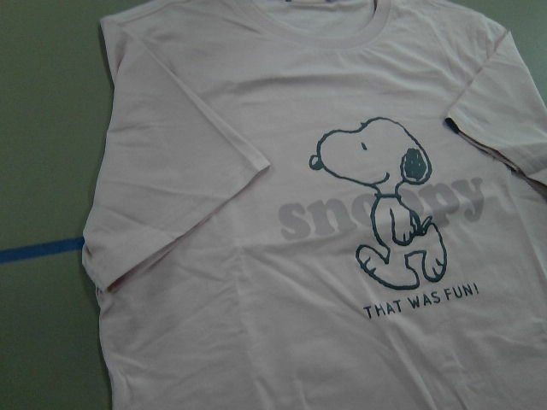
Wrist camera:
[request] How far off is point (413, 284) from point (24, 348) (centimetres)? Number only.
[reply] 29.9
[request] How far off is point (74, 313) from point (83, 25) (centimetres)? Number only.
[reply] 26.5
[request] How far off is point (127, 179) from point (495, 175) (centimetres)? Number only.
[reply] 34.9
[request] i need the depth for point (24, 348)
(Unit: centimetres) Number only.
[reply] 26.9
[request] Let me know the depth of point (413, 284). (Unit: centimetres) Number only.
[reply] 34.0
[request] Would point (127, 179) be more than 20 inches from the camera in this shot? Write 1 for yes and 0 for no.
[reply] 0
